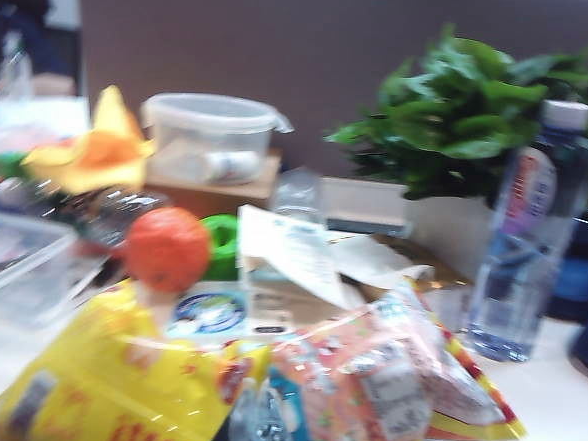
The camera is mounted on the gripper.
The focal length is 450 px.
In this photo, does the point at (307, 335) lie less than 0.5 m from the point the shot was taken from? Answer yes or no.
Yes.
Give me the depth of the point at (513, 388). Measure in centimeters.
~38.7 cm.
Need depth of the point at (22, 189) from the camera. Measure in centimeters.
~53.8 cm.
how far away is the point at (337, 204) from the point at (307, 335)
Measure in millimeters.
~465 mm.
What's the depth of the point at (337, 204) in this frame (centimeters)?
~75.7 cm.
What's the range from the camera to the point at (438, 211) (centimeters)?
~47.4 cm.
